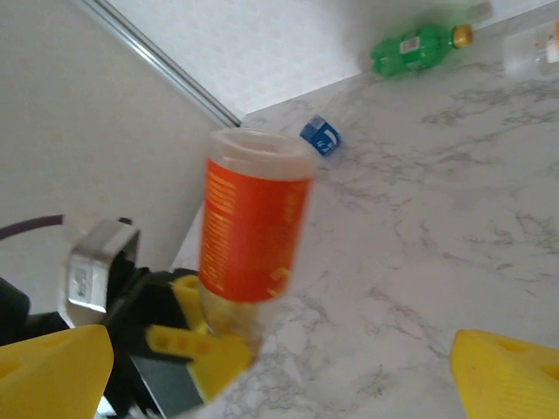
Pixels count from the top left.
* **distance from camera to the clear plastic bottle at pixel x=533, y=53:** 39.2 cm.
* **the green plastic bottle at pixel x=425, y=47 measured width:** 5.9 cm.
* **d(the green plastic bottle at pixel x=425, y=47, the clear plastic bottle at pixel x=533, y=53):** 16.3 cm.
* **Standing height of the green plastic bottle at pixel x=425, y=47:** 5.9 cm.
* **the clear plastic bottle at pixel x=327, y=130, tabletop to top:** 6.2 cm.
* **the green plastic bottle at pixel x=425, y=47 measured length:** 15.3 cm.
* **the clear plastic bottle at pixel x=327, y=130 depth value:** 59.0 cm.
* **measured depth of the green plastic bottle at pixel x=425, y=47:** 52.3 cm.
